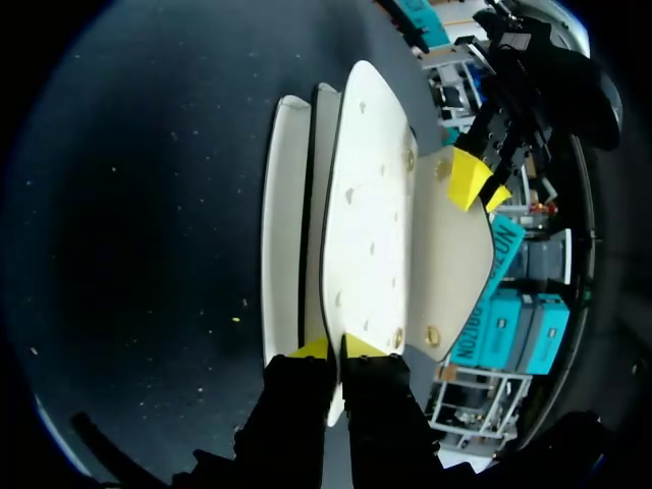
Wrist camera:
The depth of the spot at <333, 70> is 14.7 cm.
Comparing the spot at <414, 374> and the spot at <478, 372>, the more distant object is the spot at <478, 372>.
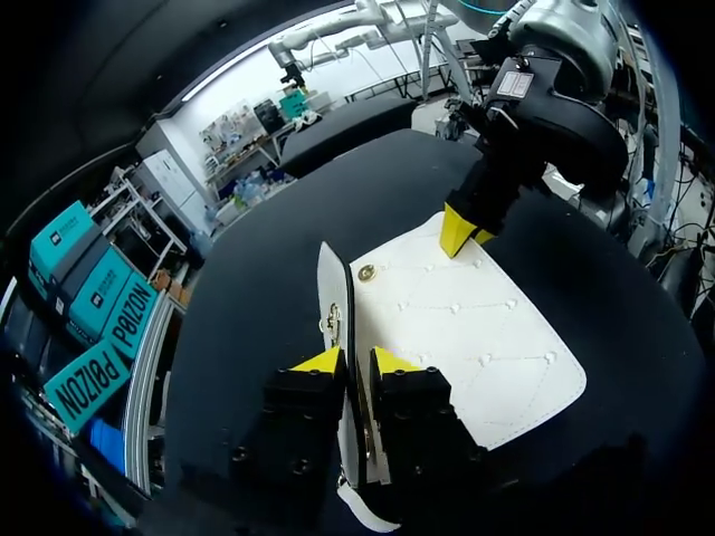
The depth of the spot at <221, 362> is 28.8 cm.
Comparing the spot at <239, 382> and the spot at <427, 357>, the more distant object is the spot at <239, 382>.
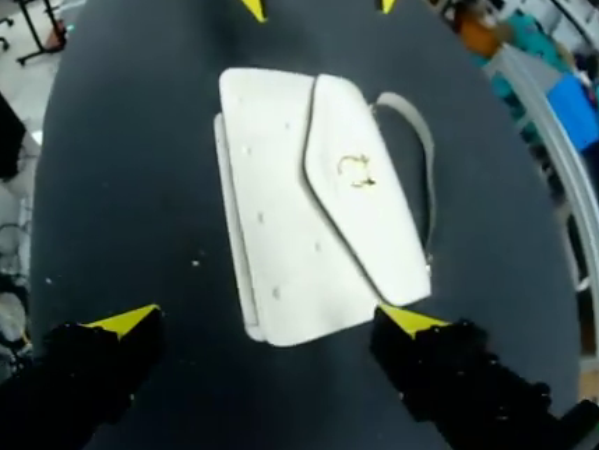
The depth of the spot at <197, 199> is 22.2 cm.
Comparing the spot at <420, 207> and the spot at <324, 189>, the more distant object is the spot at <420, 207>.
